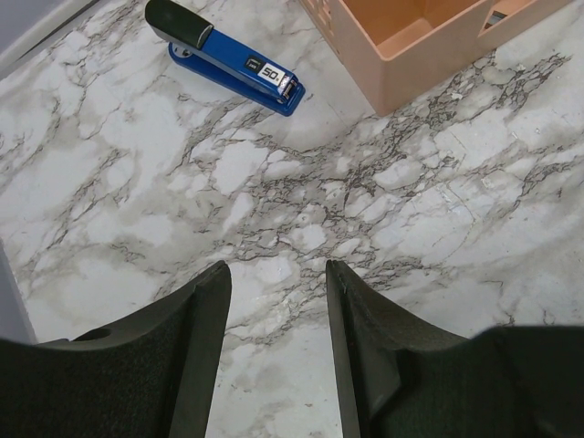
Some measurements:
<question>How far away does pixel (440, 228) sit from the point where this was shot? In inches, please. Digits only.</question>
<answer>11.5</answer>
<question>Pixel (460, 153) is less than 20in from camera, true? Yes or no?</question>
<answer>yes</answer>
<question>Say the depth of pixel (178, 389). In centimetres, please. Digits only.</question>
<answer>8.2</answer>
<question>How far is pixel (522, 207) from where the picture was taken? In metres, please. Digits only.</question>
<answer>0.281</answer>
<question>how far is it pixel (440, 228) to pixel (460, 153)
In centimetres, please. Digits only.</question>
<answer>6.5</answer>
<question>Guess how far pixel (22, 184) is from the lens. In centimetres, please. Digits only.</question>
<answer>38.4</answer>
